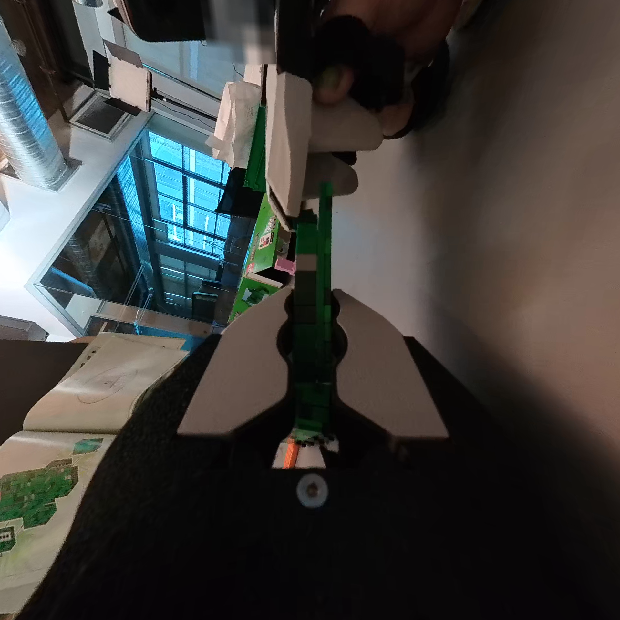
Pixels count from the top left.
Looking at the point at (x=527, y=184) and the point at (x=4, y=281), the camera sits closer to the point at (x=527, y=184).
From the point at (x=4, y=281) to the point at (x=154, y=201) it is 329.3 cm.
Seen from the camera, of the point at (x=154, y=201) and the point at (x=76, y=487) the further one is the point at (x=154, y=201).
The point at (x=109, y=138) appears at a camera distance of 308.5 cm.
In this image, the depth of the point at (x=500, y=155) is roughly 11.6 cm.
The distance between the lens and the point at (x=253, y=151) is 59.0 cm.
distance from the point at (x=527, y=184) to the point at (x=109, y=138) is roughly 435.2 cm
